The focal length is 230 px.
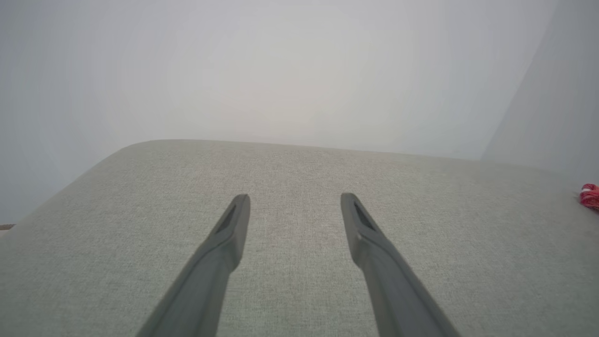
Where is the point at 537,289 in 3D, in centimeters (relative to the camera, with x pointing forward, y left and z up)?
(22.3, -25.5, -13.7)

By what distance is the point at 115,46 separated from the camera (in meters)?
0.533

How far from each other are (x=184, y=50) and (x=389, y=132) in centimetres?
59.9

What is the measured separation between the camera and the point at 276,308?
194mm

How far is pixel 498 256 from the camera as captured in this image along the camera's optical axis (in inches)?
10.01

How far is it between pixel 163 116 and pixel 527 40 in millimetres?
1011

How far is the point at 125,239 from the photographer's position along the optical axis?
0.240m

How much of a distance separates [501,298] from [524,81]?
0.721 meters

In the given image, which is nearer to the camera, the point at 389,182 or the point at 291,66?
the point at 389,182

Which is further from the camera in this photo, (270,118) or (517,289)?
(270,118)

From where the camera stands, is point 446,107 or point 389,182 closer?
point 389,182

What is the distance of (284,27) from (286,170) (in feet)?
1.199

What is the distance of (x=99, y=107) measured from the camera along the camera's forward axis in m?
0.606

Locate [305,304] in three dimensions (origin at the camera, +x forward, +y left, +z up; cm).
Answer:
(19.9, -0.7, -12.7)

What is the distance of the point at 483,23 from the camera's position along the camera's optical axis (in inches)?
21.43

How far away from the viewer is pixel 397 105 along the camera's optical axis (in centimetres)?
64.6

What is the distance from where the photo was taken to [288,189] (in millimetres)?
330
